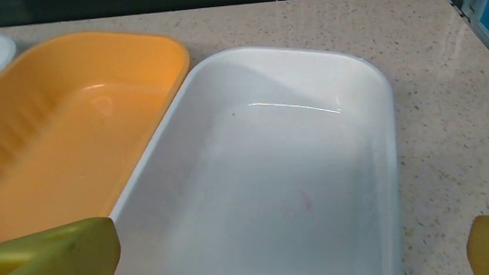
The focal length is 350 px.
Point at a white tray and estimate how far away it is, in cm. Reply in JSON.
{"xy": [256, 209], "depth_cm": 26.9}
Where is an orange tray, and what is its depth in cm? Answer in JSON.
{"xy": [84, 98], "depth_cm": 35.9}
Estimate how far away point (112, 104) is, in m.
0.356
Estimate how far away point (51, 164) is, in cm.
30.7
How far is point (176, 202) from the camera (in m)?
0.266
